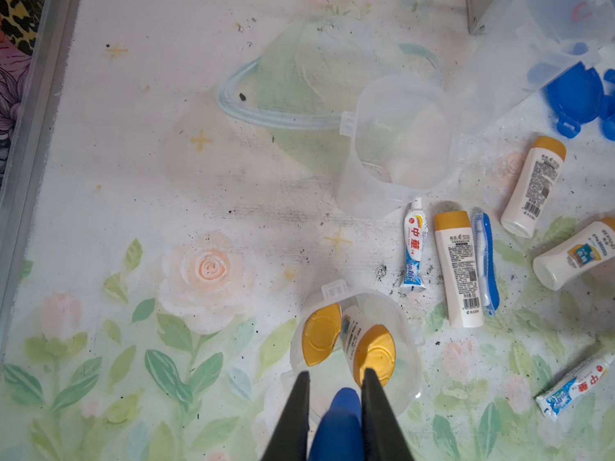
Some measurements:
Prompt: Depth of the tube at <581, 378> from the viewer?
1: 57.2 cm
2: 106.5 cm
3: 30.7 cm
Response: 3

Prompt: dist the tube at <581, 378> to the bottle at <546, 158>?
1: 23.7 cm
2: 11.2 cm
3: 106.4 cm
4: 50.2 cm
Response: 1

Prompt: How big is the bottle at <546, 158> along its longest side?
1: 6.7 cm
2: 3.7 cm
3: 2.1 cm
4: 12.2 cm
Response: 4

